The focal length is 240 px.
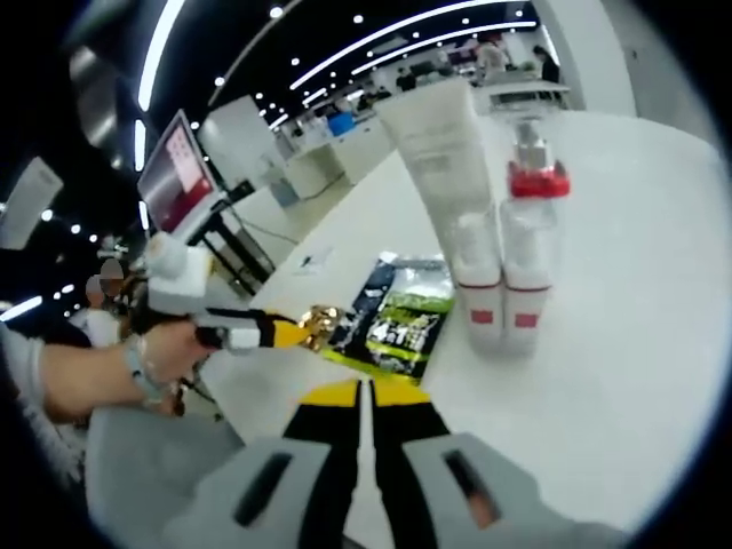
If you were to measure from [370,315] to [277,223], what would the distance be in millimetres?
2074

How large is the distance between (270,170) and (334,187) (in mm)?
1386

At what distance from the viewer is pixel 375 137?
2.34 meters

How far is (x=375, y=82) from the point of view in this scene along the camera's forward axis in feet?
12.35

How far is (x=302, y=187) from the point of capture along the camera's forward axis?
10.917 ft

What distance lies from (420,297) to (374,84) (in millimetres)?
5255

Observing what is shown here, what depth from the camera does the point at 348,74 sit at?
145.42 inches

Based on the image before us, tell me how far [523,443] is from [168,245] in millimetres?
322

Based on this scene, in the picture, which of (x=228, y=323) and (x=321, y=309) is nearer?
(x=228, y=323)

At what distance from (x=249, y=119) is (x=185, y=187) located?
13.693ft

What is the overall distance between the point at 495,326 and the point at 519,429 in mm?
80

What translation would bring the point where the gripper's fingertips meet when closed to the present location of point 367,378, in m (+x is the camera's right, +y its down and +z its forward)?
(-0.011, 0.041, 0.077)

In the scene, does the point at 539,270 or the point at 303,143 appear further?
the point at 303,143

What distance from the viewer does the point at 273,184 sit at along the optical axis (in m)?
3.86

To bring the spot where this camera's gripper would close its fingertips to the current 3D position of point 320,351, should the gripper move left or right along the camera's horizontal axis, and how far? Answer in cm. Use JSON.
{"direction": "left", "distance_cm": 6.3}

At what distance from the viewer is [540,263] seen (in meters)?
0.10

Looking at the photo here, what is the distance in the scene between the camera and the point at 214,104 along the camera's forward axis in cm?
281.9

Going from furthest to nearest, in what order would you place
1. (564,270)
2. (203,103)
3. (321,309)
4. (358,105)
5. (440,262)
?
(358,105) > (203,103) > (321,309) > (440,262) > (564,270)

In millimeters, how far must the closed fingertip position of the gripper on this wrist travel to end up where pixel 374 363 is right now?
90

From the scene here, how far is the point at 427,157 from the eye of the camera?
126mm

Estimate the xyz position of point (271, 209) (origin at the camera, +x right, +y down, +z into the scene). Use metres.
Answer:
(-0.880, -0.583, 2.036)

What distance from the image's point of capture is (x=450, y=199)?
135 millimetres

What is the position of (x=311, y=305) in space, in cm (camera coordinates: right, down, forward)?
(-7.6, 4.5, 32.2)

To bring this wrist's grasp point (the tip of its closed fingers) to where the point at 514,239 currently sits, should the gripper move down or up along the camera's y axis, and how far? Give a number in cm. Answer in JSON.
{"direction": "up", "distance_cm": 7.2}

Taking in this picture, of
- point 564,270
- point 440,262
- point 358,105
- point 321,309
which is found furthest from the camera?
point 358,105

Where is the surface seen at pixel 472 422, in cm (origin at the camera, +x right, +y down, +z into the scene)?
(7.6, 10.8, 13.6)

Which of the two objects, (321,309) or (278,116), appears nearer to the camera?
(321,309)
